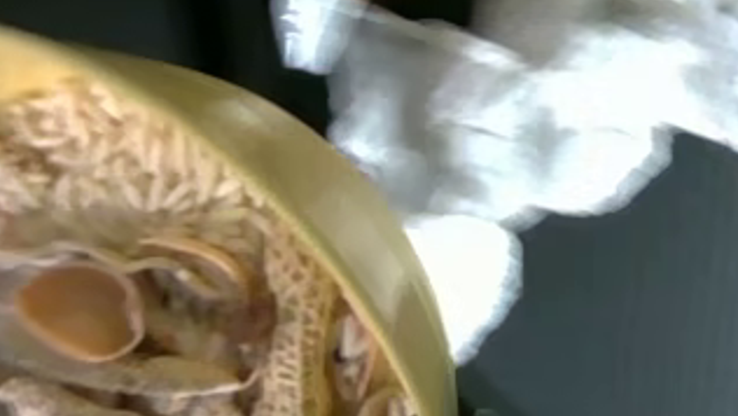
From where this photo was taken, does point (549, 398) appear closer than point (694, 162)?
No

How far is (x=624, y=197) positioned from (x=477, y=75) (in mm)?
64

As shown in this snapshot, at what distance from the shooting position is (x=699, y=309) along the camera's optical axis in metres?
0.208

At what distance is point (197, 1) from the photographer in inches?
8.29

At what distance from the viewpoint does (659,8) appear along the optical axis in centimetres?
16.2

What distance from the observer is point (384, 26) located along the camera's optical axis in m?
0.189

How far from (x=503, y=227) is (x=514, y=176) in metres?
0.043

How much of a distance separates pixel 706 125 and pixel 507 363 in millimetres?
94

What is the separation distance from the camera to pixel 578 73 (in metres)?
0.166

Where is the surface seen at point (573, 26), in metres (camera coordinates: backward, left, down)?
(-0.167, -0.047, -0.041)

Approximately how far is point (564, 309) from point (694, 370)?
43 mm

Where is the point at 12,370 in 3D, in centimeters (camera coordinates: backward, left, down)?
(-13.7, 5.9, 2.7)

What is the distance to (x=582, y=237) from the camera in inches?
8.25

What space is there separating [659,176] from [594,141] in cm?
3.6

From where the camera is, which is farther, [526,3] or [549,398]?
[549,398]

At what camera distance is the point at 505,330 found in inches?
8.77

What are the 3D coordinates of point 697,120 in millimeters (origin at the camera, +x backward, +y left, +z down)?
(-169, -77, -20)

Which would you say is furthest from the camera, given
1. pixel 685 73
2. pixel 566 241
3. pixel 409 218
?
pixel 566 241

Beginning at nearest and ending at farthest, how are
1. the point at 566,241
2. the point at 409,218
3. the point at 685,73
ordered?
the point at 685,73 < the point at 409,218 < the point at 566,241

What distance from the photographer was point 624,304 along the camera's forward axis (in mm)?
213

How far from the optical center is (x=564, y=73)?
0.166 meters

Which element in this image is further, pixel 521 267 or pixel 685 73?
pixel 521 267
